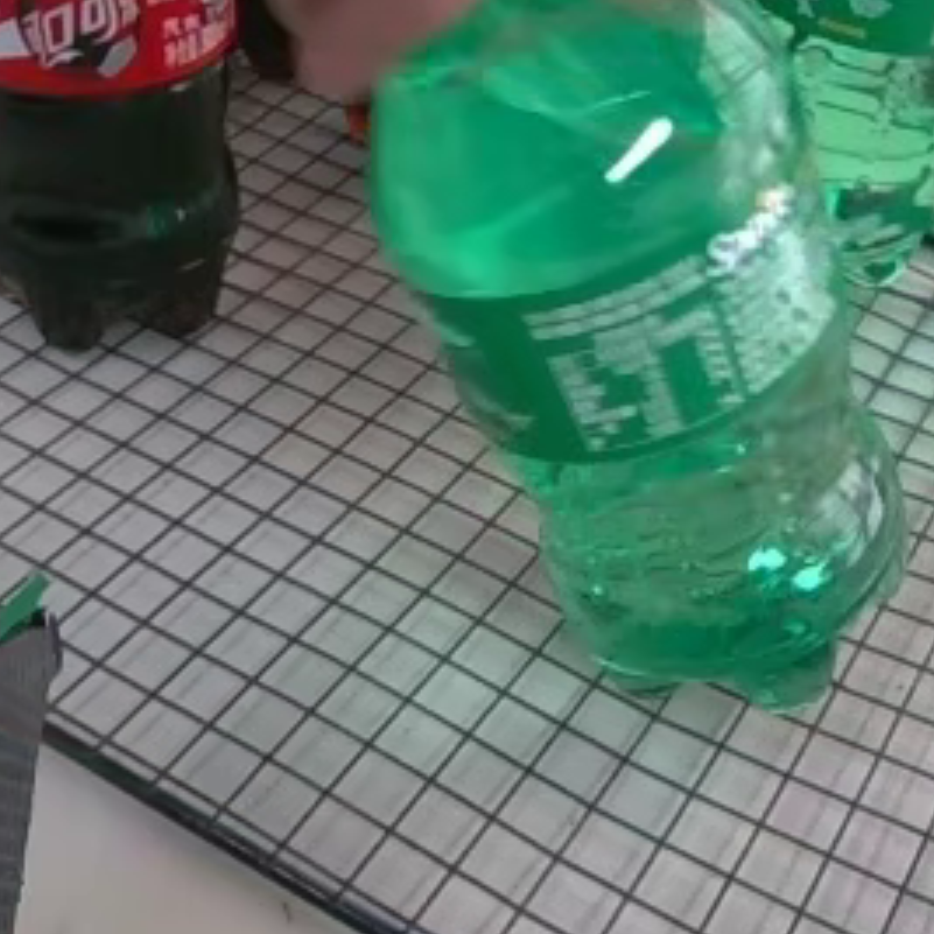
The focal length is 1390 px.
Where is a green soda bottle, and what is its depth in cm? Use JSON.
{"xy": [655, 323], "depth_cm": 18.3}
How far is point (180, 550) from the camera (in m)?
0.287
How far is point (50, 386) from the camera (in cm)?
32.2
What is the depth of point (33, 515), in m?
0.291
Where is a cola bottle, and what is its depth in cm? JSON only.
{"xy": [85, 26], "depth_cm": 26.6}
